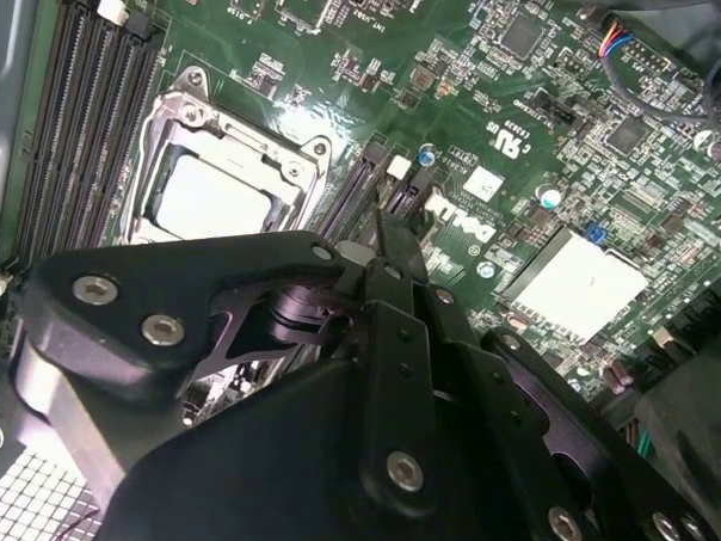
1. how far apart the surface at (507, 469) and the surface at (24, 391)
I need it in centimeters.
7.7 cm
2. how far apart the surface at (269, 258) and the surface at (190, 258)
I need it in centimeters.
1.9 cm
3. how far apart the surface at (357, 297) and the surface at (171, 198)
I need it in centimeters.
12.3 cm
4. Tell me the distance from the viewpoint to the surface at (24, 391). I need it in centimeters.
7.3 cm
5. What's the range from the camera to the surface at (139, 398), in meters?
0.069 m
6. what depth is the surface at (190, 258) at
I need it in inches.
3.6 in
